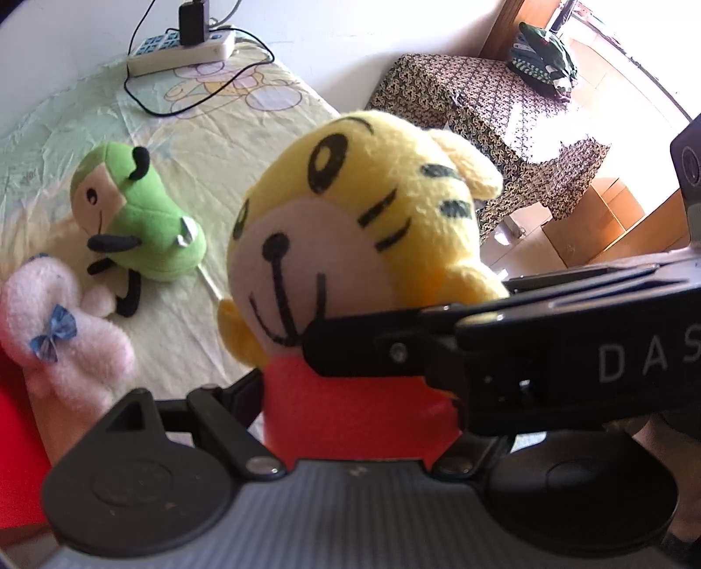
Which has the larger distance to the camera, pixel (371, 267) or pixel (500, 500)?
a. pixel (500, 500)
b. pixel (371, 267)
b. pixel (371, 267)

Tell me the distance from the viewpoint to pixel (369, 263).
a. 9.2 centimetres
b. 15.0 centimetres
a. 9.2 centimetres

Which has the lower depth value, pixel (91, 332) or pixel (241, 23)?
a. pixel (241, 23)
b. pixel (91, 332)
b. pixel (91, 332)

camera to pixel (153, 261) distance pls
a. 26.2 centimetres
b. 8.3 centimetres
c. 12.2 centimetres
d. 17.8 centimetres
d. 17.8 centimetres

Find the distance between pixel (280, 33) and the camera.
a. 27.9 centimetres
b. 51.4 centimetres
b. 51.4 centimetres

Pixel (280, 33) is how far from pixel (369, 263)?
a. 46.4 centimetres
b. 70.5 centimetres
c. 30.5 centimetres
b. 70.5 centimetres

